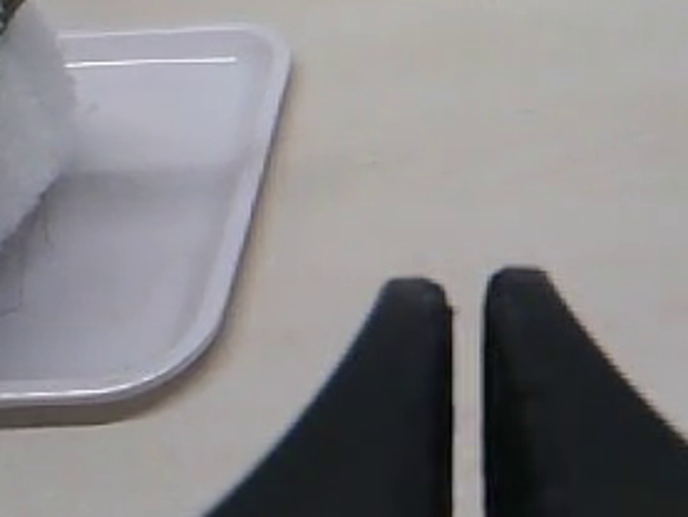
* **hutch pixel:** not in frame
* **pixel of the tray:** (160, 177)
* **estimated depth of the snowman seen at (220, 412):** snowman not found
